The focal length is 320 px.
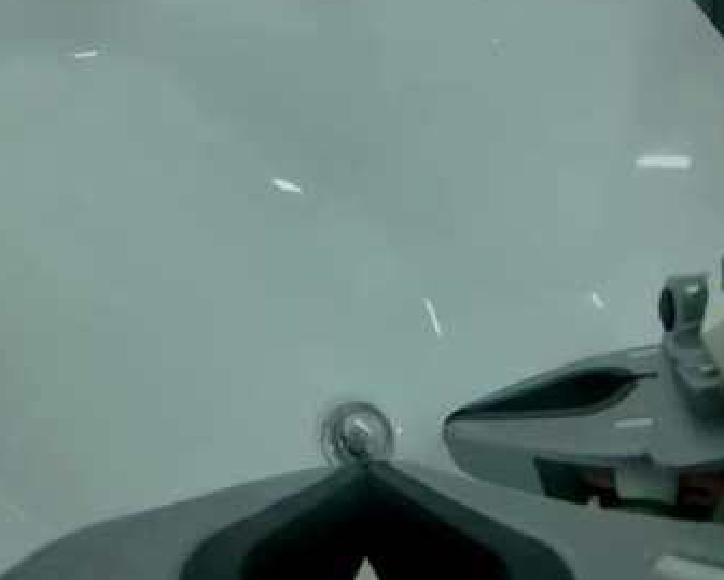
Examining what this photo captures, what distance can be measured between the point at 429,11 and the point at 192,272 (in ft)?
1.092

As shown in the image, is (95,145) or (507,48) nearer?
(507,48)

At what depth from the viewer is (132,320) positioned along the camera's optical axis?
24.8cm

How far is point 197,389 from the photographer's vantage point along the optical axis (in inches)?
10.06

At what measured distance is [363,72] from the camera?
0.305 meters

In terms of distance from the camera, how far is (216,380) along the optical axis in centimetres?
26.5

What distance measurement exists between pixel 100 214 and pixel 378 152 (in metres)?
0.291

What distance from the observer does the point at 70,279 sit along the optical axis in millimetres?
239

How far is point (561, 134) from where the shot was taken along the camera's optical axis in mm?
260

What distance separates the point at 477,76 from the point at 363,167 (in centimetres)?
14.7

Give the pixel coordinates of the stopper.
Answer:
(358, 434)

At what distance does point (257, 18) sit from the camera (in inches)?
11.95

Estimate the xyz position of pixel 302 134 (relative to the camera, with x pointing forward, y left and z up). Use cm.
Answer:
(34.4, 6.6, 17.4)

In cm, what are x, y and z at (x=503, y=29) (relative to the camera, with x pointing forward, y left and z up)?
(23.6, -12.5, 23.7)

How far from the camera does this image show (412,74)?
28.9cm

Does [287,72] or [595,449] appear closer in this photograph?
[595,449]

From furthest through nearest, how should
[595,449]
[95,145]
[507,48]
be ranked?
[95,145]
[507,48]
[595,449]

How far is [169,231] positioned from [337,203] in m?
0.174
